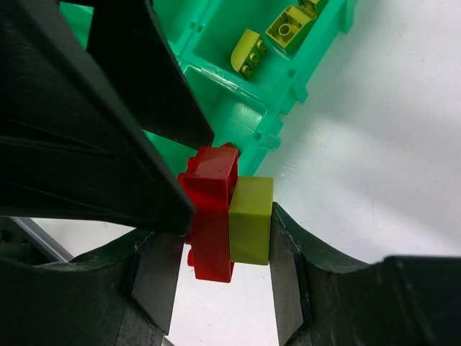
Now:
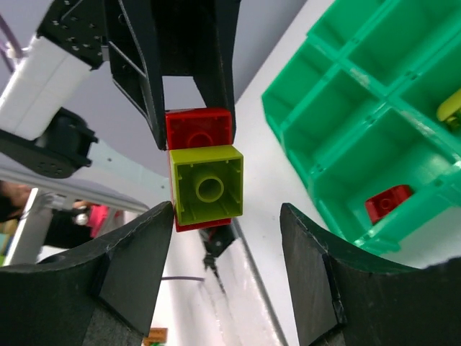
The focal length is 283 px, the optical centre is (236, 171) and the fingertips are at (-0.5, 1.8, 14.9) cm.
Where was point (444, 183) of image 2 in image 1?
[262, 135]
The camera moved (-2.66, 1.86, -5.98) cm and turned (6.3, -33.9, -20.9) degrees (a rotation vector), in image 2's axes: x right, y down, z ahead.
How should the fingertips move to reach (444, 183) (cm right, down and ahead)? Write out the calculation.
Match in image 1: (262, 135)
Lens distortion: small
Without the rotation = (262, 135) rotated by (-6.3, 33.9, 20.9) degrees = (471, 213)
Shift in y = 213 − 183 = 30 px
Pixels from centre = 213 − 171 = 42 px
Depth = (focal length × move down − pixels from centre × move ahead) / shift = (283 × 1.86 − 42 × (-5.98)) / 30 = (526.38 − (-251.16)) / 30 = 777.54 / 30 = 25.9 cm
Right of the camera ≈ 19.3 cm
Down from the camera ≈ 1.1 cm
Offset = (right, down, depth) − fingertips = (19.3, 1.1, 25.9) − (-0.5, 1.8, 14.9) = (19.8, -0.7, 11.0) cm
If I closed now, would that point be between the fingertips? no
